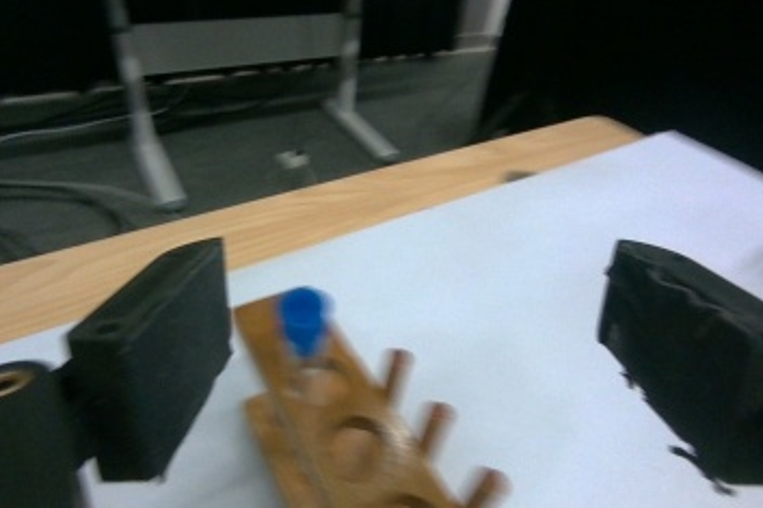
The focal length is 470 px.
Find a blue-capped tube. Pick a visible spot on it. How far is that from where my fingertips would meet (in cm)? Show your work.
Where the fingertips would meet: pixel (411, 280), depth ≈ 11.4 cm
Blue-capped tube: pixel (303, 323), depth ≈ 14.6 cm
Ahead = object depth − fingertip depth = 14.6 − 11.4 = 3.2 cm
Right of the fingertips ≈ -3.1 cm
Down from the fingertips ≈ 1.5 cm
Total distance = √(ahead² + right² + down²) = √(3.2² + (-3.1)² + 1.5²) = 4.7 cm
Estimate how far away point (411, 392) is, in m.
0.27
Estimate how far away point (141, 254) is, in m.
0.36
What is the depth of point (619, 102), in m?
1.21
